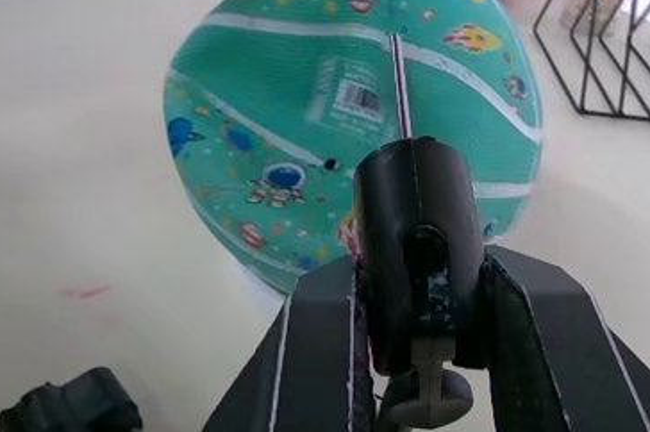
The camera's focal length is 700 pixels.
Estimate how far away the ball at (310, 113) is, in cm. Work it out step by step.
Actual size ~ 15.9 cm
Endpoints: (169, 151), (528, 55)
Size in pixels = sqrt((528 - 169)**2 + (151 - 55)**2) = 372 px
Depth = focal length * actual size / size in pixels = 700 * 15.9 / 372 = 29.9 cm
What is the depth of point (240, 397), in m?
0.069
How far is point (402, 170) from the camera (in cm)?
10.0
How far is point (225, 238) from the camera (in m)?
0.294
